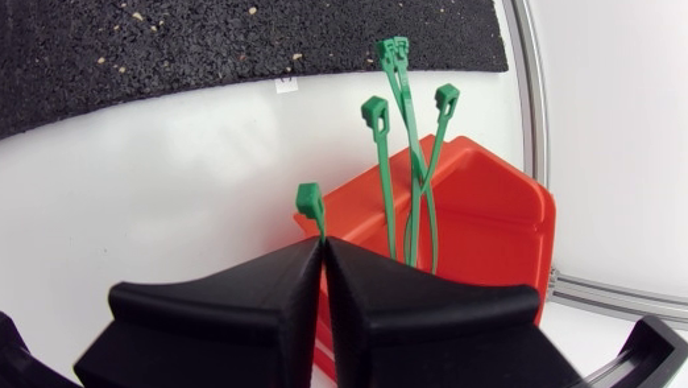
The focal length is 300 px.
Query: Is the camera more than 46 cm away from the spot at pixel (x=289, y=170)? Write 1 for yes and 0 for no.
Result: 0
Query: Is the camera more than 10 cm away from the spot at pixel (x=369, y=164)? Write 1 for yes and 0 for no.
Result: 1
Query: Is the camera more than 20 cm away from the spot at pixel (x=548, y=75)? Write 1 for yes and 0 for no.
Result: 1
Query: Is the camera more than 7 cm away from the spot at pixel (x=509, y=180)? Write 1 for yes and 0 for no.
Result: 1
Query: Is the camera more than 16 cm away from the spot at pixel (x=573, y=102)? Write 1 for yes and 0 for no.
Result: 1
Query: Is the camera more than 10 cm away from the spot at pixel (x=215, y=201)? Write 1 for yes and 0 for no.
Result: 1
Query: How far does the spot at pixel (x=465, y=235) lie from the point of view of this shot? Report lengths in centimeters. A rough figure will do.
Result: 21
